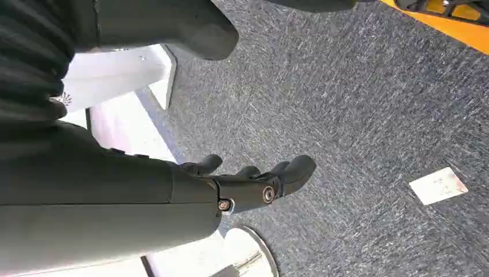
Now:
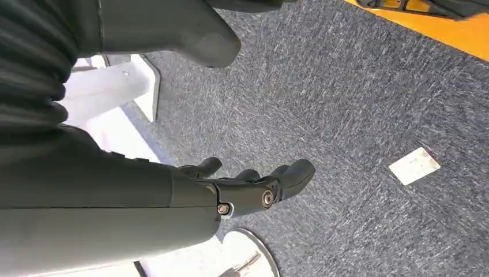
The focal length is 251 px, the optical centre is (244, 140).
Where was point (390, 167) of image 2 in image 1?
[410, 183]
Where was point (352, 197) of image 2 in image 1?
[365, 209]
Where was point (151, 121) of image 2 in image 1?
[164, 108]
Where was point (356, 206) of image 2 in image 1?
[367, 220]
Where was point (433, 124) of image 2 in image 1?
[465, 144]
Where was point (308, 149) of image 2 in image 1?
[323, 154]
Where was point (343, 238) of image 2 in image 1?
[351, 250]
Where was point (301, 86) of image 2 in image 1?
[323, 88]
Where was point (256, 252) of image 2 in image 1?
[258, 251]
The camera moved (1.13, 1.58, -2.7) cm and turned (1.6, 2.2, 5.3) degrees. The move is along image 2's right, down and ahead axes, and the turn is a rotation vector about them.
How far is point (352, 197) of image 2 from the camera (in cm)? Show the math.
Same point in image 1: (365, 209)
Lens distortion: small
Corrected for the turn = (365, 209) rotated by (-1.6, -2.2, -5.3) degrees = (360, 204)
Parallax in x = 360 - 352 = 8 px, too small to triangulate
Depth by eye ≈ 69.7 cm
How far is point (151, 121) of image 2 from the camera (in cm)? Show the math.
Same point in image 1: (164, 108)
Lens distortion: small
Corrected for the turn = (164, 108) rotated by (-1.6, -2.2, -5.3) degrees = (151, 123)
Parallax in y = 123 - 121 = 2 px, too small to triangulate
Depth by eye ≈ 141.4 cm
